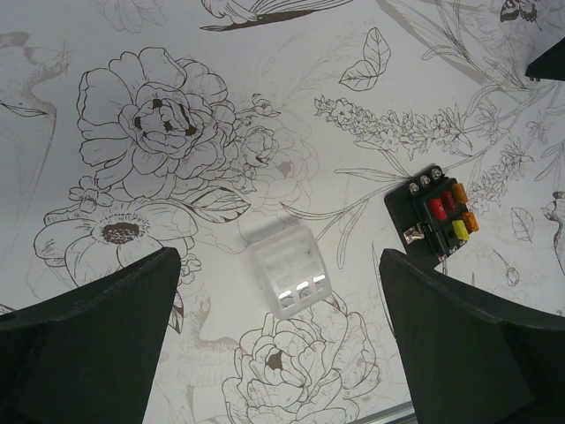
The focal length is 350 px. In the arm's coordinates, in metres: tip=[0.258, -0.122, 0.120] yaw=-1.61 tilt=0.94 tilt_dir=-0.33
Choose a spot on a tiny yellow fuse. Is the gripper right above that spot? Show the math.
Tiny yellow fuse: at (460, 229)
Spot straight below the gripper: (218, 238)
Offset right in the image ≈ 0.212 m
Offset up in the image ≈ 0.004 m
Image right, in the arm's axes = (cos(yaw), sin(yaw)) = (cos(-1.61), sin(-1.61)) = (-0.039, -0.999)
Image up, in the arm's axes = (-sin(yaw), cos(yaw)) = (0.999, -0.039)
Move = offset right × image right + offset up × image up = 0.212 × (-0.039, -0.999) + 0.004 × (0.999, -0.039) = (-0.004, -0.212) m
Goal = tip + move = (0.258, -0.122) + (-0.004, -0.212) = (0.254, -0.334) m
Distance to move = √((-0.004)² + (-0.212)²) = 0.212 m
Lined up (within 0.02 m)? 0.212 ≥ 0.02, so no
